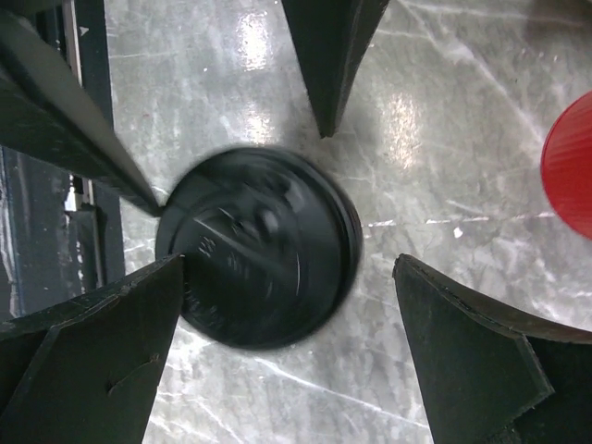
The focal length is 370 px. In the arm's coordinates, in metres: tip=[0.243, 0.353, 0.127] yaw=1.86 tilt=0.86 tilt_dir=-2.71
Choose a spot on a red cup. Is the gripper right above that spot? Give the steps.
Red cup: pixel (566, 162)
Going straight down, the gripper lands at: (289, 265)
Error right in the picture ≈ 0.145 m
Error up in the picture ≈ 0.051 m
Picture right, in the arm's axes = (cos(yaw), sin(yaw)) = (cos(1.86), sin(1.86)) = (-0.285, 0.958)
Picture up, in the arm's axes = (-sin(yaw), cos(yaw)) = (-0.958, -0.285)
Move = error right × picture right + error up × picture up = 0.145 × (-0.285, 0.958) + 0.051 × (-0.958, -0.285) = (-0.090, 0.124) m
Target = tip + move = (0.243, 0.353) + (-0.090, 0.124) = (0.153, 0.477) m
Distance to move = √((-0.090)² + 0.124²) = 0.153 m
Lined up (within 0.02 m)? 0.153 ≥ 0.02, so no
